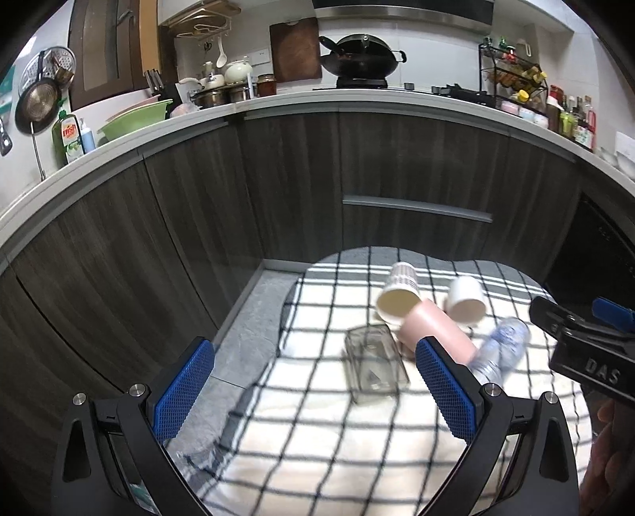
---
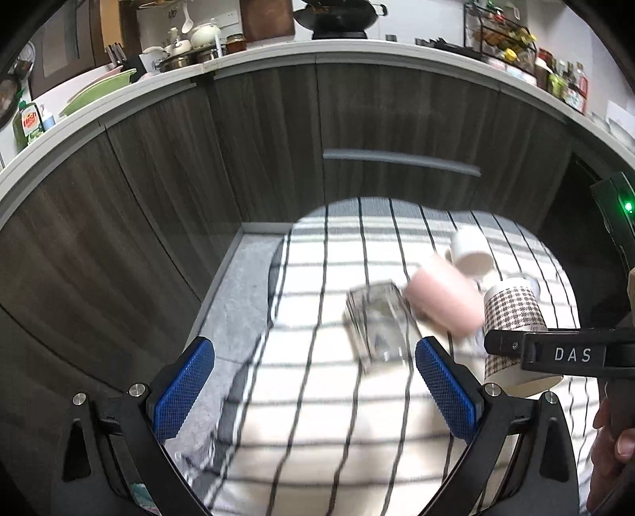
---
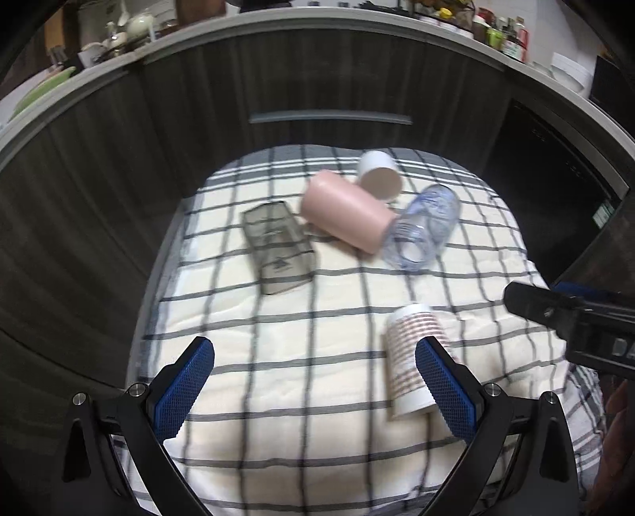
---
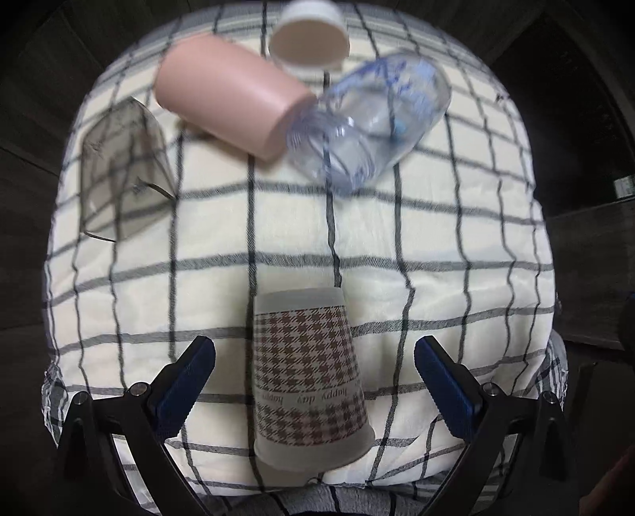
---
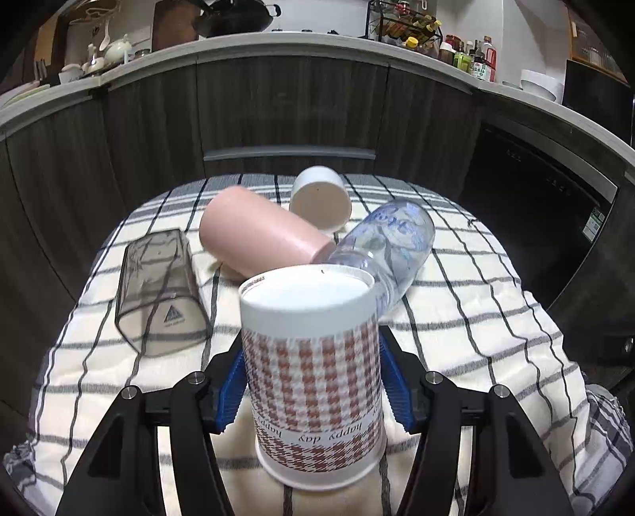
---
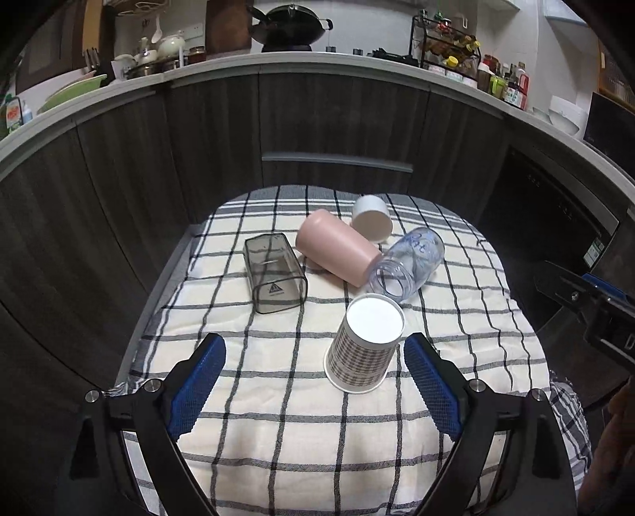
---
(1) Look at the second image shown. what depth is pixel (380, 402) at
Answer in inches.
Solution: 9.2 inches
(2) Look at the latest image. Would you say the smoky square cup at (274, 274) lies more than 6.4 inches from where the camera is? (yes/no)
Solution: yes
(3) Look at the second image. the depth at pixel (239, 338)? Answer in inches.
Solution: 32.3 inches
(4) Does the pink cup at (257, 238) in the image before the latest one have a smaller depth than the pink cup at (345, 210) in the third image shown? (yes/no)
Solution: yes
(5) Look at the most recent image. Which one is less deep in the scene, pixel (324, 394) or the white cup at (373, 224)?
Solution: pixel (324, 394)
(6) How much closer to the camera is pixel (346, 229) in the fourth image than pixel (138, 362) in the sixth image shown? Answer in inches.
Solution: 2.2 inches
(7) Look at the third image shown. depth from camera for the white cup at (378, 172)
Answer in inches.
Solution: 12.3 inches
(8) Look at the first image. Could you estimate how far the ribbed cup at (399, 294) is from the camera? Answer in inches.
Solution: 13.4 inches
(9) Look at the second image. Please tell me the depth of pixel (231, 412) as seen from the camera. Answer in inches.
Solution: 9.2 inches
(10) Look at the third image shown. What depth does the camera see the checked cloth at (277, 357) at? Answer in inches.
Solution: 9.1 inches
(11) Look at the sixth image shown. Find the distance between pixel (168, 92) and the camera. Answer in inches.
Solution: 23.9 inches
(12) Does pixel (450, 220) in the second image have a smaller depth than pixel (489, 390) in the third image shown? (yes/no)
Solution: no
